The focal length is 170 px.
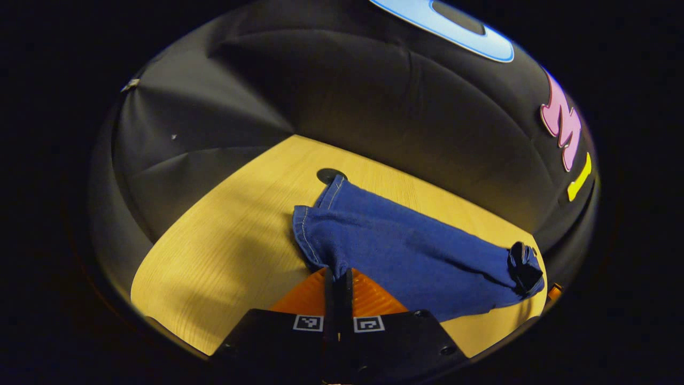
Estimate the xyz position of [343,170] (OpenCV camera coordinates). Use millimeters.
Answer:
(5, -49, 298)

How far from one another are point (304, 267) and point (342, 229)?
63 millimetres

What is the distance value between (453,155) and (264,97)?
0.386 m

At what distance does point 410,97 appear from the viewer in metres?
0.209

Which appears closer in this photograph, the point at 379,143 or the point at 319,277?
the point at 319,277

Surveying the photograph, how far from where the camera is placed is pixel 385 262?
176 mm

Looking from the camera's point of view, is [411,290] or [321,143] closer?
[411,290]

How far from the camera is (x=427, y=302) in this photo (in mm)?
139

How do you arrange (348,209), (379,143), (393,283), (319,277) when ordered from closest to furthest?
(319,277) < (393,283) < (348,209) < (379,143)

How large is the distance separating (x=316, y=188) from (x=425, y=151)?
21.8 cm

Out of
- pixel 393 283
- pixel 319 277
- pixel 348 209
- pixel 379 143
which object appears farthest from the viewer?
pixel 379 143

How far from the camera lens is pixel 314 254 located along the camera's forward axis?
159mm

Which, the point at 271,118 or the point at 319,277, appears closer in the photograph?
the point at 319,277

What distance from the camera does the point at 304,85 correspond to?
22.9 cm

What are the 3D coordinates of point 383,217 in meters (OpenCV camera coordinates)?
(0.056, 0.033, 0.222)

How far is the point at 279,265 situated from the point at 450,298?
21.0 centimetres

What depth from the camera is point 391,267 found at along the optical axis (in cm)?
17.3

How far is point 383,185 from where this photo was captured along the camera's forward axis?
299 mm

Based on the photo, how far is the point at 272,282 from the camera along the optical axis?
5.32 inches

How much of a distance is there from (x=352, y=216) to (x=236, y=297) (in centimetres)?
16.5

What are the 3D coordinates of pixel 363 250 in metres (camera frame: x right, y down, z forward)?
(0.025, 0.069, 0.179)

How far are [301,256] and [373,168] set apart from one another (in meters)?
0.239

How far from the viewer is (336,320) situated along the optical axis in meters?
0.064
